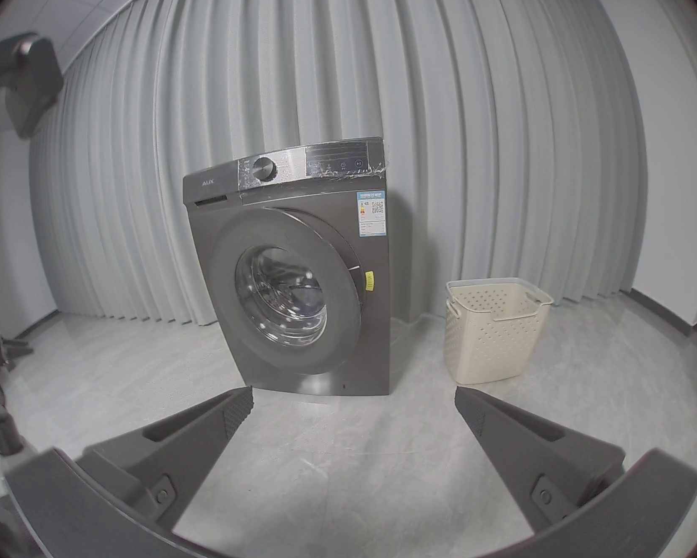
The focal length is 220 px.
[INFO] farther item, the spot at pixel (435, 293) vs the spot at pixel (517, 320): the spot at pixel (435, 293)
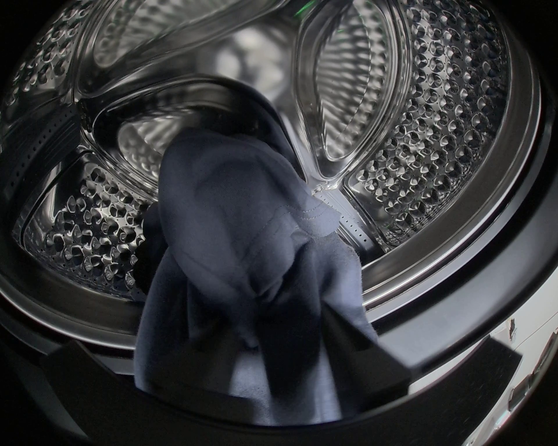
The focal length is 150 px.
[INFO] farther item, the spot at pixel (162, 145) vs the spot at pixel (396, 128): the spot at pixel (396, 128)
